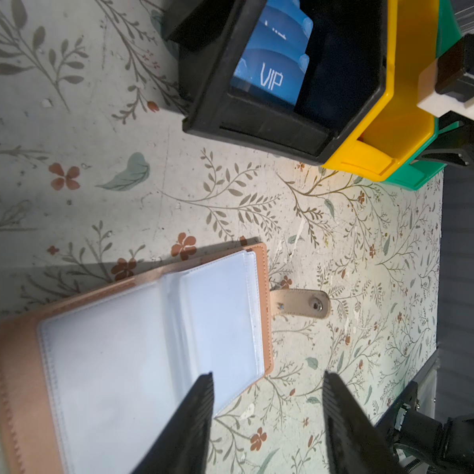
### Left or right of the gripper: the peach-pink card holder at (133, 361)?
left

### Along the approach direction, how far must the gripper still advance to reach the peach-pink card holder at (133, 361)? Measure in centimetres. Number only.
3.8

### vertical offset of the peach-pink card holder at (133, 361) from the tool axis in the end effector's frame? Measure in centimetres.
3.4 down

